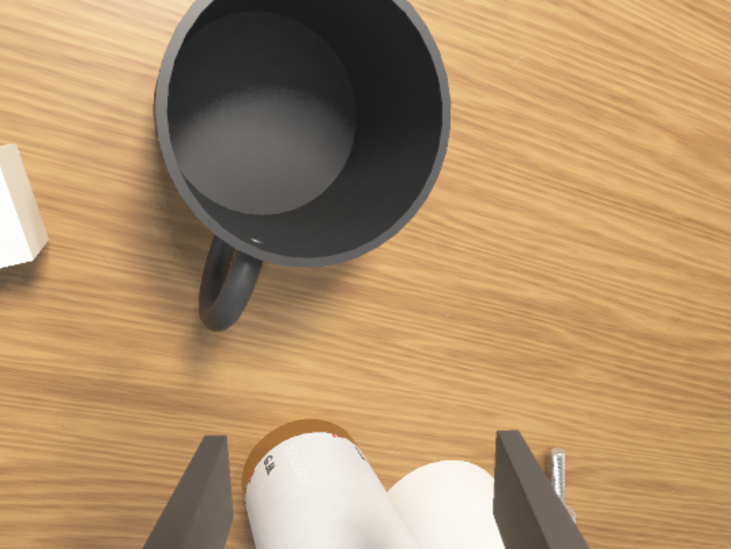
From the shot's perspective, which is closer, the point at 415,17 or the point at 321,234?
the point at 415,17

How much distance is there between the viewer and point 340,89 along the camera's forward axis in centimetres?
28.1

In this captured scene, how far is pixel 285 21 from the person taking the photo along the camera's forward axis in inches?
10.51

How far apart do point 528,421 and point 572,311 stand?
0.222 feet

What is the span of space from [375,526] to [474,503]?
0.093 meters

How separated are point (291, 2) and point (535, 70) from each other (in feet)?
0.437

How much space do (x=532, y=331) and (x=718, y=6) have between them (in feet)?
0.633

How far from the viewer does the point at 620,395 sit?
0.380 meters

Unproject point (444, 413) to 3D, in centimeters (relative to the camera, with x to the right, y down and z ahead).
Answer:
(4.3, 7.5, 34.4)

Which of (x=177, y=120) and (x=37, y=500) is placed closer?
(x=177, y=120)

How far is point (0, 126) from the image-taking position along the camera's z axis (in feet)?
0.809

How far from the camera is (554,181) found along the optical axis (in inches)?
13.03

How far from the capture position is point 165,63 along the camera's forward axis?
0.570 feet

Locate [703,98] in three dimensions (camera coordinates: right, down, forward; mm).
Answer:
(181, -94, 347)

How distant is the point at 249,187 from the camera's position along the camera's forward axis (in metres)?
0.278

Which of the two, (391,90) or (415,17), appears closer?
(415,17)

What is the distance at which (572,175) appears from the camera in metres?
0.333

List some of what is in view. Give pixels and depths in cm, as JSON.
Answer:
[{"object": "bolt", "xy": [558, 476], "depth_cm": 36.4}, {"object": "bottle", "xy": [334, 533], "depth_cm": 23.2}, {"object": "mug", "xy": [298, 121], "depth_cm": 27.9}]
